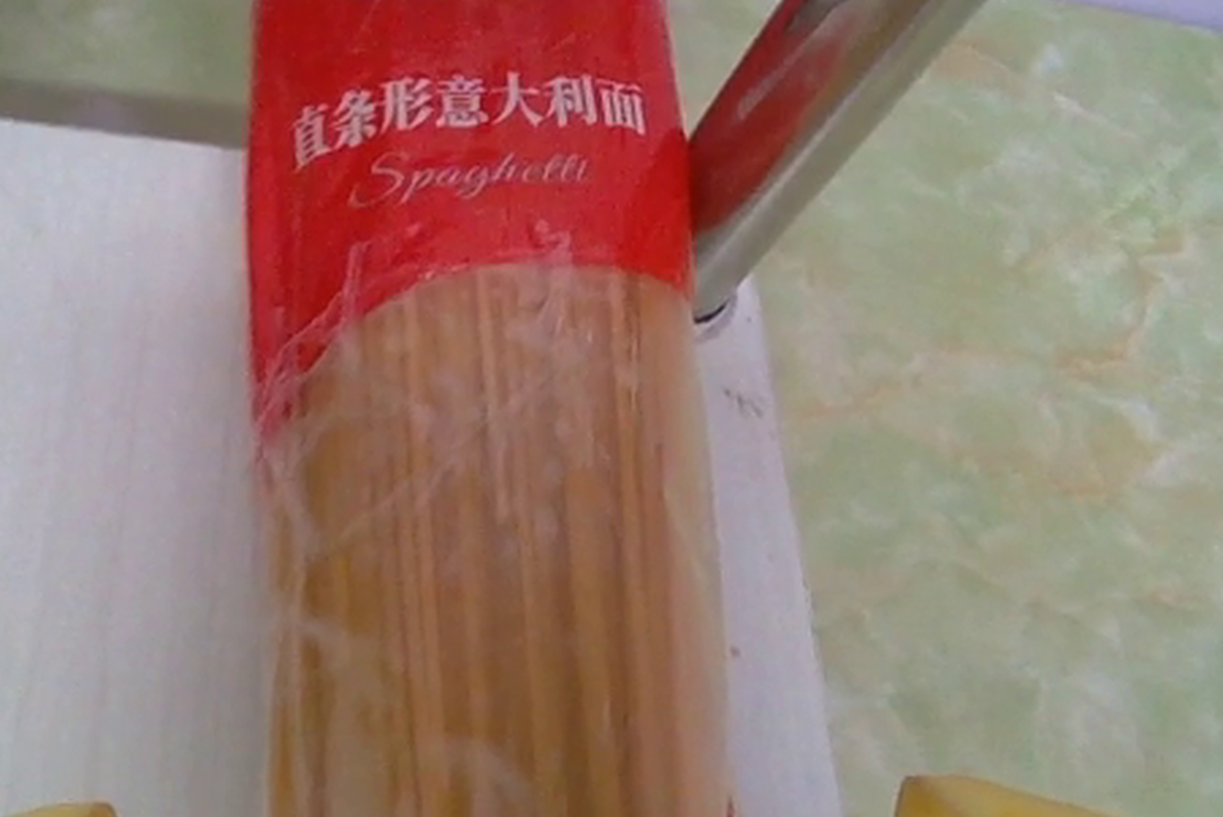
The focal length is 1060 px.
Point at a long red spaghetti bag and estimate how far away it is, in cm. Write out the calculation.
Position in the image: (481, 457)
Opposite edges: (260, 490), (707, 476)
Span in pixels = sqrt((707 - 260)^2 + (490 - 476)^2) = 447 px
Real span ≈ 6.6 cm
Distance = focal length * real span / span in pixels = 1060 * 6.6 / 447 = 15.7 cm
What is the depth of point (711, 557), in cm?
15.4
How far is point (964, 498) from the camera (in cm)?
29.6
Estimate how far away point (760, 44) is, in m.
0.17
